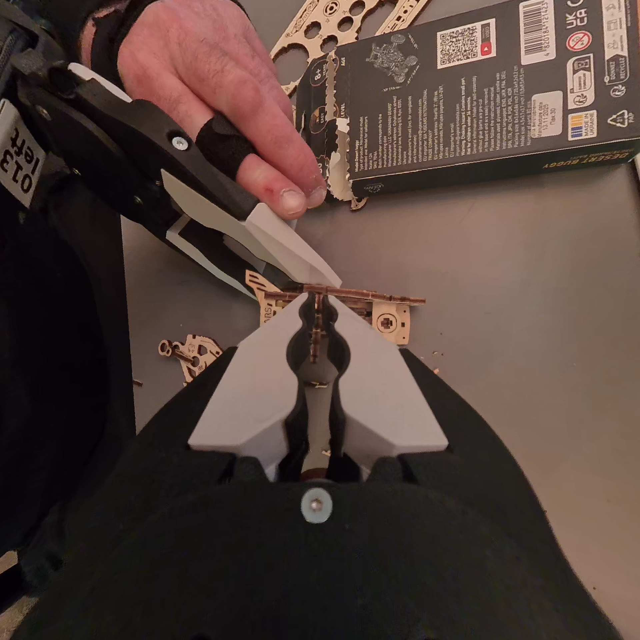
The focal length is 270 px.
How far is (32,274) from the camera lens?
23.6cm

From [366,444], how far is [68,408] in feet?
0.988

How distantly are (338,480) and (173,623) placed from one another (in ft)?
0.572

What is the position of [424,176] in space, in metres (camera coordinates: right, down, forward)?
(0.066, -0.090, 0.169)

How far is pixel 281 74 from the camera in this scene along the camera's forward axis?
22.5cm

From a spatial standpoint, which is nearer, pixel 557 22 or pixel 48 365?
pixel 557 22

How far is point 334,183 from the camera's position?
0.611ft

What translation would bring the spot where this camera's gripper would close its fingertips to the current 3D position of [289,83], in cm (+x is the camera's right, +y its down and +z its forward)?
(-2.5, -18.1, 7.0)

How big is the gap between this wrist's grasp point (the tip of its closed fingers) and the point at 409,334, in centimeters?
7.3

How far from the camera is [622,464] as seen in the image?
0.148m

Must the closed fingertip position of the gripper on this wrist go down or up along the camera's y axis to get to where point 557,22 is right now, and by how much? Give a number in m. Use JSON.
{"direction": "up", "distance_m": 0.148}

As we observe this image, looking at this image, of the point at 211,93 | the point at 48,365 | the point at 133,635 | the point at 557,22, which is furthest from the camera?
the point at 48,365

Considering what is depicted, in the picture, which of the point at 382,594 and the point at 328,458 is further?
the point at 328,458

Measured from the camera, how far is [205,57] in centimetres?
11.5

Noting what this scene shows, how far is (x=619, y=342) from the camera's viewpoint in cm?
15.1

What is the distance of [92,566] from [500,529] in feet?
0.235

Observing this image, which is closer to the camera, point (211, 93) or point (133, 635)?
point (133, 635)

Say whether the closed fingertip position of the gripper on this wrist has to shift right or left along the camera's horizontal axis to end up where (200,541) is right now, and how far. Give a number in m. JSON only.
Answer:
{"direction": "left", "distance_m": 0.020}

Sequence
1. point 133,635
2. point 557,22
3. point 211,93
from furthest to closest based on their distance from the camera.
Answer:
point 557,22
point 211,93
point 133,635

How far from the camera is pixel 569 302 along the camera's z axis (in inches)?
6.27

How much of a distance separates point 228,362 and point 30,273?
0.897ft

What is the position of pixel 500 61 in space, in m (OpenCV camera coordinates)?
(0.103, -0.147, 0.153)

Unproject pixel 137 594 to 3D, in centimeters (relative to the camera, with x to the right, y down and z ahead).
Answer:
(-2.7, 4.0, 4.0)

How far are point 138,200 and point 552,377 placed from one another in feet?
0.840

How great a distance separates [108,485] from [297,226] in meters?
0.193

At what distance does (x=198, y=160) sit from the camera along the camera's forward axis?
11.2cm

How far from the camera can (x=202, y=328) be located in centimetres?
23.4
